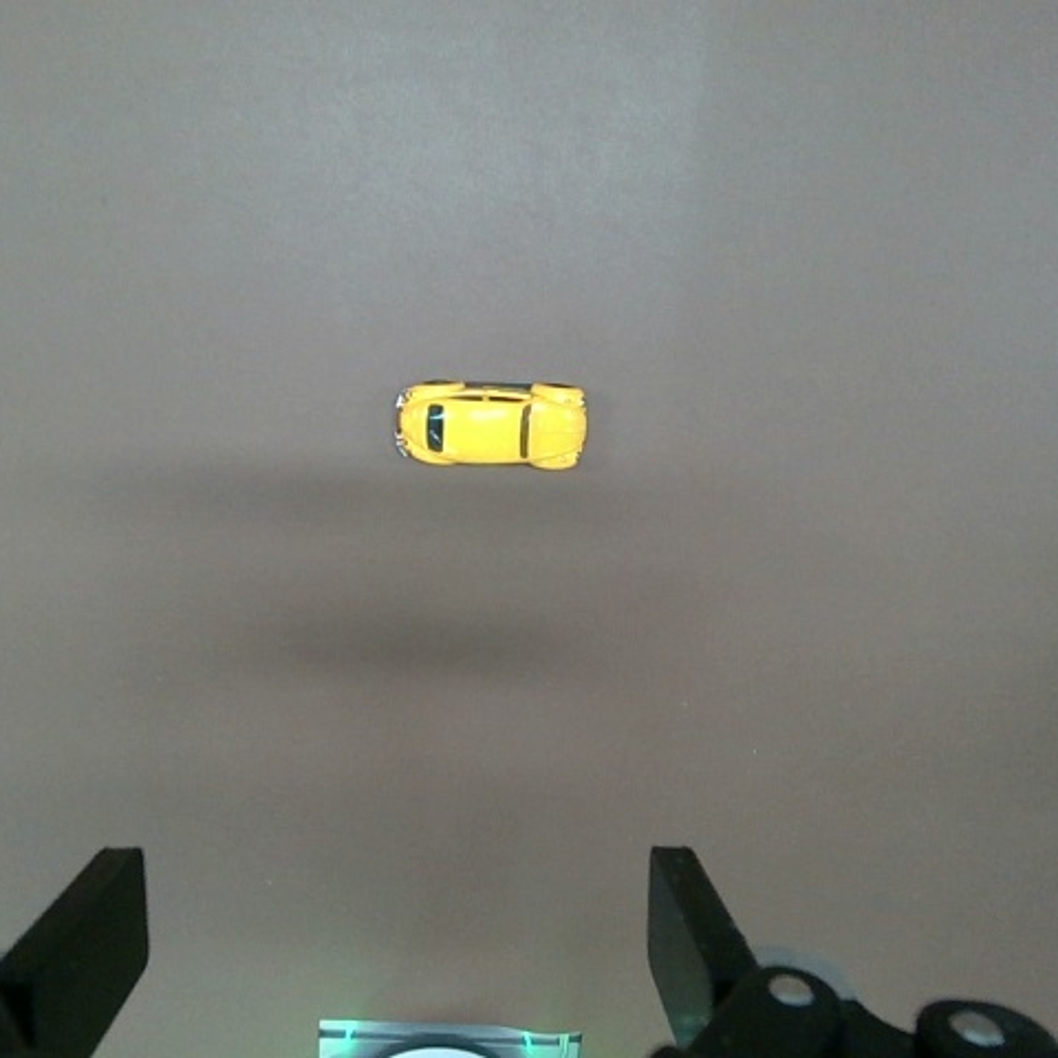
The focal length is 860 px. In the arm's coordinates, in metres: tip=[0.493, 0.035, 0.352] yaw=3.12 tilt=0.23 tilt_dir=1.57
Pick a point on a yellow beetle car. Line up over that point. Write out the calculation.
Yellow beetle car: pixel (450, 424)
Spot straight below the gripper: (431, 460)
Error right in the image ≈ 0.011 m
Error up in the image ≈ 0.022 m
Image right, in the arm's axes = (cos(yaw), sin(yaw)) = (cos(3.12), sin(3.12)) = (-1.000, 0.022)
Image up, in the arm's axes = (-sin(yaw), cos(yaw)) = (-0.022, -1.000)
Move = error right × image right + error up × image up = 0.011 × (-1.000, 0.022) + 0.022 × (-0.022, -1.000) = (-0.011, -0.022) m
New position = tip + move = (0.493, 0.035) + (-0.011, -0.022) = (0.482, 0.013) m
Length of the move = √((-0.011)² + (-0.022)²) = 0.025 m
Lined up to begin with (within 0.02 m)? 0.025 ≥ 0.02, so no
